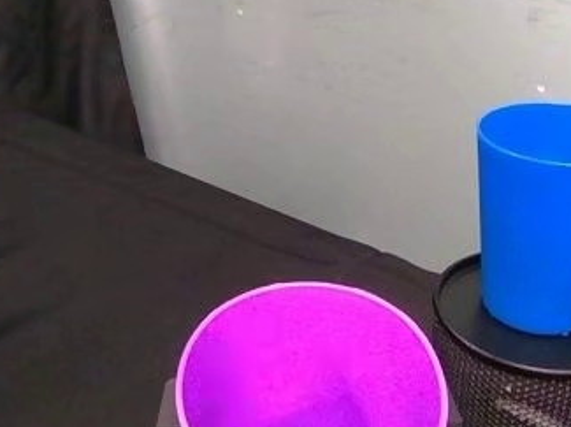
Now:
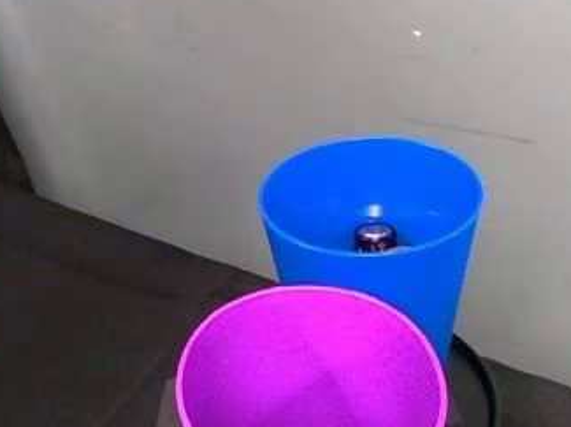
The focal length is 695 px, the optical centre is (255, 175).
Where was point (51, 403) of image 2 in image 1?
hidden
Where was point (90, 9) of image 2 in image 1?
[238, 46]
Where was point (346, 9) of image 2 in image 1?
[478, 63]
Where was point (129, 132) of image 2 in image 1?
[252, 160]
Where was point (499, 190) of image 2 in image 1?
out of view
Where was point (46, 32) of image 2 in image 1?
[193, 63]
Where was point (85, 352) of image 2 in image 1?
hidden
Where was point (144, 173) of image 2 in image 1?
[259, 200]
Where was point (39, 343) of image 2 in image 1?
[211, 282]
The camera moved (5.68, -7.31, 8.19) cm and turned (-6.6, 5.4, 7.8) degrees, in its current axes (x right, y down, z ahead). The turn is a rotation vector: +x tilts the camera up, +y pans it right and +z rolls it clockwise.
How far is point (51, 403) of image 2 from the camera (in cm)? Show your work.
In image 1: hidden, so can't triangulate
Estimated depth ≈ 36.9 cm
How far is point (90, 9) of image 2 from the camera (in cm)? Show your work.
In image 1: (238, 46)
Lens distortion: small
Without the rotation = (238, 46) rotated by (6.6, -5.4, -7.8) degrees = (147, -32)
Disparity in x = 147 - 90 = 57 px
Pixels from centre = 147 - 255 = -108 px
Depth = (focal length * move right - pixels from centre * move ahead) / disparity = (695 * 5.68 - (-108) * 8.19) / 57 = (3947.6 - (-884.52)) / 57 = 4832.12 / 57 = 84.8 cm
